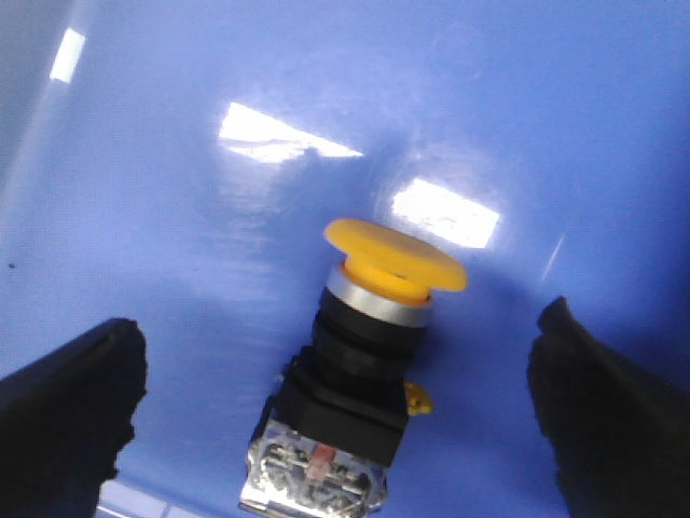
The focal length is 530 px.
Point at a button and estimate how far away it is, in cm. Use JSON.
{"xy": [361, 356], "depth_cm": 12.8}
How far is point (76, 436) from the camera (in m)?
0.077
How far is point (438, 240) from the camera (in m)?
0.153
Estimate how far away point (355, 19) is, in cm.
14.8
